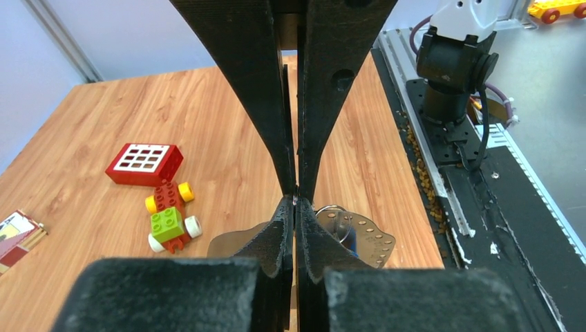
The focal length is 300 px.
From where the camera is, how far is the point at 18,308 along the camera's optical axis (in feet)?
1.197

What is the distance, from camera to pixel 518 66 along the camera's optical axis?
1.771 feet

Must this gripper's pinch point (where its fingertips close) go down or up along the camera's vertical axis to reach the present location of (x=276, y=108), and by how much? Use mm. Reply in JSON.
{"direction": "up", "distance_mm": 38}

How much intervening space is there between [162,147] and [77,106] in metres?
0.338

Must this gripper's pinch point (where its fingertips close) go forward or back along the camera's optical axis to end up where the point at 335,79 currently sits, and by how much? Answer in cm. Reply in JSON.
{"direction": "back", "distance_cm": 5.4}

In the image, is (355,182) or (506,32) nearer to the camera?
(355,182)

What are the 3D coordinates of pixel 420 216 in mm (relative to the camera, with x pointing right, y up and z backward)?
(153, -60, -374)

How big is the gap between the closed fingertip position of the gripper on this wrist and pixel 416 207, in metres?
0.280

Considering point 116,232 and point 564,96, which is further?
point 564,96

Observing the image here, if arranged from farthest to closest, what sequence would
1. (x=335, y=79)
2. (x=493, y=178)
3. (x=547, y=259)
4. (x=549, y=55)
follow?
(x=549, y=55), (x=493, y=178), (x=547, y=259), (x=335, y=79)

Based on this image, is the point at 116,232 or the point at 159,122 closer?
the point at 116,232

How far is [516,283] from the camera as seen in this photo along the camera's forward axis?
30.9cm

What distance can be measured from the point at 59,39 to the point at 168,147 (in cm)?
47.7

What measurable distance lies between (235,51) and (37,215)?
0.553m

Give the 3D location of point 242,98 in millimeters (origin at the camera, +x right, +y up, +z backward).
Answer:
(-19, 24, -101)

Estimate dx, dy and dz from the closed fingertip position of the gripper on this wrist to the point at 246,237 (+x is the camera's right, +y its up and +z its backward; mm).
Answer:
(-65, -70, -231)

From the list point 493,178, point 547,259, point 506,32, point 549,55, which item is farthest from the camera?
point 506,32

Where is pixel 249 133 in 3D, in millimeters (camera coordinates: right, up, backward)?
(-85, 60, -518)

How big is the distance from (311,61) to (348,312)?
72mm

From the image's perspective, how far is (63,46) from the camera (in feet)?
2.258

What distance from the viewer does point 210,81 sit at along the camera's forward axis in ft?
2.108

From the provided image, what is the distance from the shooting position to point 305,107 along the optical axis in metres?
0.105

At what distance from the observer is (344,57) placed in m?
0.086

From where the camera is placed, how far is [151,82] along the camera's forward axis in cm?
67.6

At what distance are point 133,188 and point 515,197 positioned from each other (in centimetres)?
54.1

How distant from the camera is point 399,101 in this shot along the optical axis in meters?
0.548

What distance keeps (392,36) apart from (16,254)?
77.5 cm
